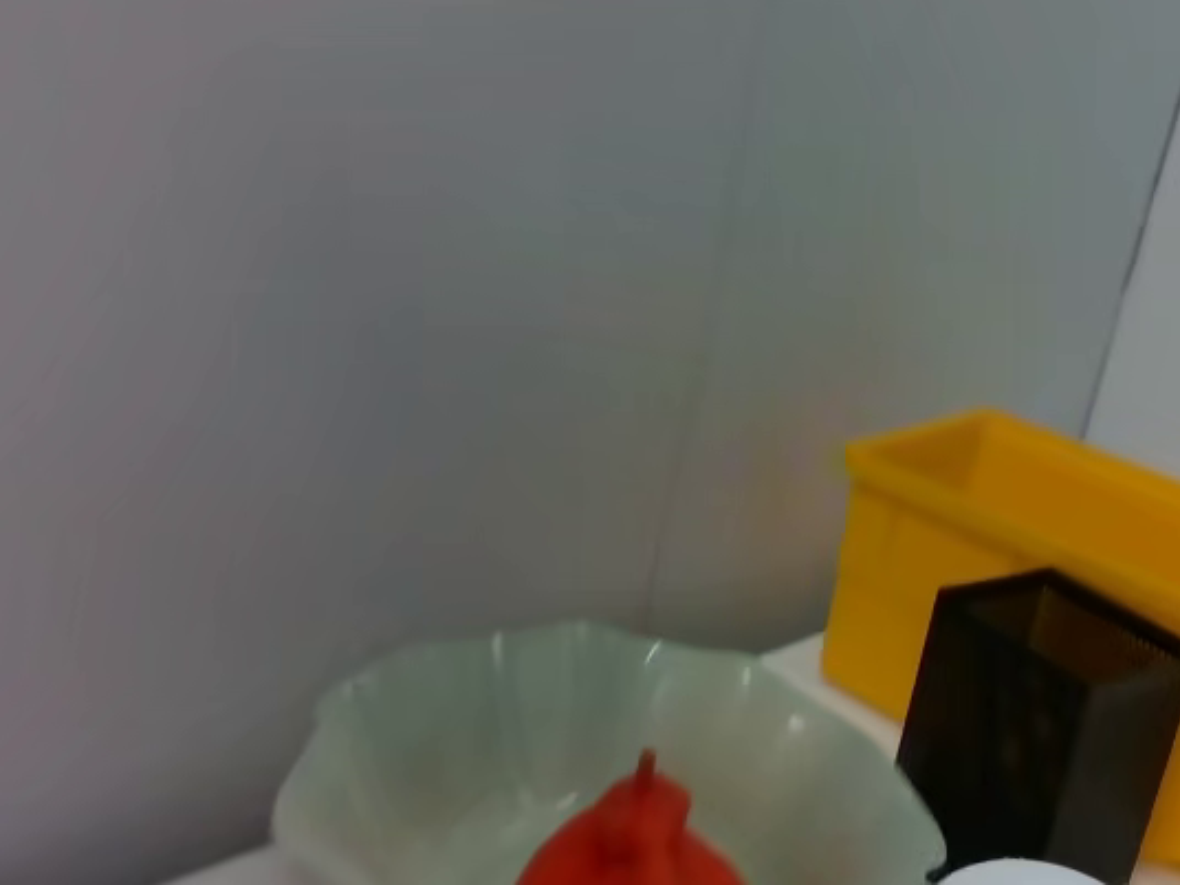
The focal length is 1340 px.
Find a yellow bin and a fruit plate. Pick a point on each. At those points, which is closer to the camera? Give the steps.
Yellow bin: pixel (1101, 533), depth ≈ 66.5 cm
Fruit plate: pixel (441, 731), depth ≈ 48.5 cm
Comparison: 48.5 < 66.5
Closer: fruit plate
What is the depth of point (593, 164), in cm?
52.4
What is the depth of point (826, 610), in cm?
75.3
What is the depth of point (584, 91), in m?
0.510
